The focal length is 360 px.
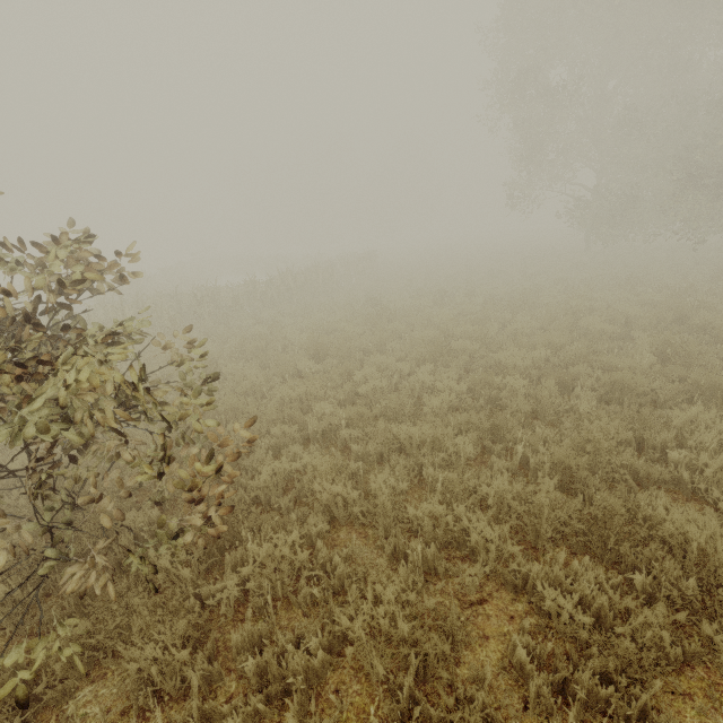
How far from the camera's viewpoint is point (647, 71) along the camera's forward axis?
1933cm

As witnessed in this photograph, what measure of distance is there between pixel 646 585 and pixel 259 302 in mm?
15629

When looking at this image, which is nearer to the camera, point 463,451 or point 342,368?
point 463,451

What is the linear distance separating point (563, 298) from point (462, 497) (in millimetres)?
11462

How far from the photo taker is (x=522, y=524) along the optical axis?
3.82m

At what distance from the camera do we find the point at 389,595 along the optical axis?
9.68ft

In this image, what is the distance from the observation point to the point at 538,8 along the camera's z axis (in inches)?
837

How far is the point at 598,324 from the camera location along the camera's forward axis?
29.5 feet

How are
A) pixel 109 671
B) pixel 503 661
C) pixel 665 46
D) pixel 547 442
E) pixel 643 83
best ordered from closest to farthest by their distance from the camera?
pixel 503 661 < pixel 109 671 < pixel 547 442 < pixel 665 46 < pixel 643 83

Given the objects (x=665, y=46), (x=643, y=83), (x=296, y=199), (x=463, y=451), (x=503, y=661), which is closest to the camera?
(x=503, y=661)

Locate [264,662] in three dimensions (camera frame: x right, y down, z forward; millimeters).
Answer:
(-789, 2459, 2953)

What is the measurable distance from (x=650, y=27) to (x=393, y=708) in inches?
1067

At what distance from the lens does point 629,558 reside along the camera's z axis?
3398 millimetres

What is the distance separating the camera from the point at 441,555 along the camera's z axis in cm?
377

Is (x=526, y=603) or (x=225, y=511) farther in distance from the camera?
(x=225, y=511)

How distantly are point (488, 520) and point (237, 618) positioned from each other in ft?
9.13

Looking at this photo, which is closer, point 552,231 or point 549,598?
point 549,598

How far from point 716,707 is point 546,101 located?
23454 millimetres

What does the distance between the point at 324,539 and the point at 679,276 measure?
741 inches

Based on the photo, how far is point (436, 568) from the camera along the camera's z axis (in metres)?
3.71

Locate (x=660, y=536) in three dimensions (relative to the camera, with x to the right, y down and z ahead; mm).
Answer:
(2945, 1720, 3562)

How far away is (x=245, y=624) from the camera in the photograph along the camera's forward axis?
10.2 feet

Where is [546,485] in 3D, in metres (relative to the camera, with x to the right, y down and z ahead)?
(2.05, 1.37, 4.01)
